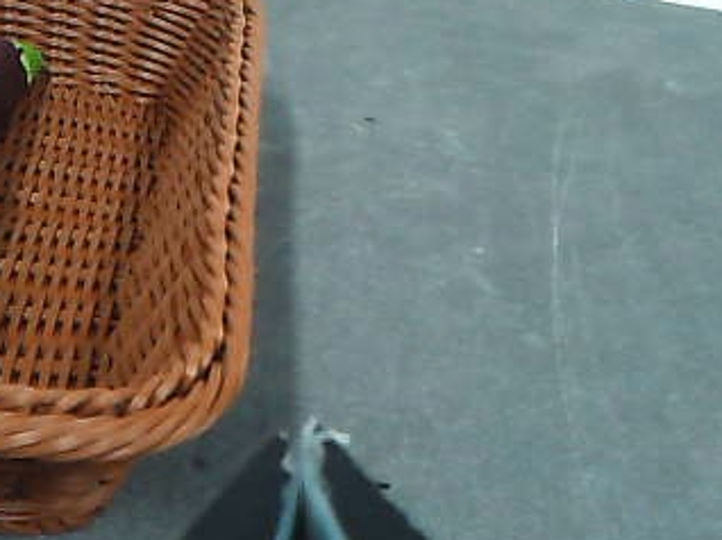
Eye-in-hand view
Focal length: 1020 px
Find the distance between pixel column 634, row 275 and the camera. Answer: 0.418m.
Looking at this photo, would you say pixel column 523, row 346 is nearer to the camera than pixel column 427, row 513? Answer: no
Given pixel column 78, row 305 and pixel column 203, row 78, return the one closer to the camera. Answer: Pixel column 78, row 305 is the nearer one.
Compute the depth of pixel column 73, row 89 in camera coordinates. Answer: Approximately 0.425m.
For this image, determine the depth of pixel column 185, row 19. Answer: I'd say 0.418m.
